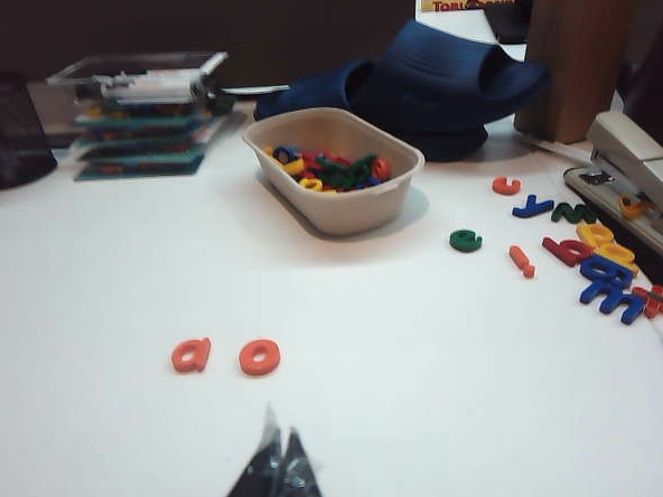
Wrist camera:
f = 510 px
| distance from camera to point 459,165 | 51.1 cm |
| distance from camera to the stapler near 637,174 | 38.3 cm |
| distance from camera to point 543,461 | 24.3 cm |
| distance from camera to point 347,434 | 26.2 cm |
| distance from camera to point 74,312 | 35.9 cm |
